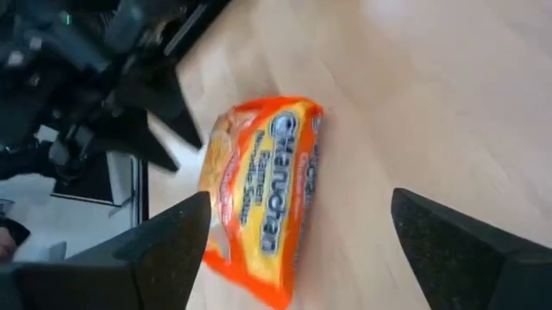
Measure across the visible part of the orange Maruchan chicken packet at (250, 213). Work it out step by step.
Real span ≈ 13.3 cm
Endpoints: (237, 282), (274, 98)
Span in pixels = √((274 - 237)² + (282 - 98)²) = 188 px
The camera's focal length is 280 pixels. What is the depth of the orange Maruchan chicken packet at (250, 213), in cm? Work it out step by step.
Depth = focal length · real span / span in pixels = 280 · 13.3 / 188 = 19.8 cm
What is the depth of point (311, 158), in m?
0.19
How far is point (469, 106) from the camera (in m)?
0.15
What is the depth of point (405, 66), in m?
0.18
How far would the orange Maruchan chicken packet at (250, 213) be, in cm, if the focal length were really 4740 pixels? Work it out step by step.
Depth = focal length · real span / span in pixels = 4740 · 13.3 / 188 = 335.3 cm
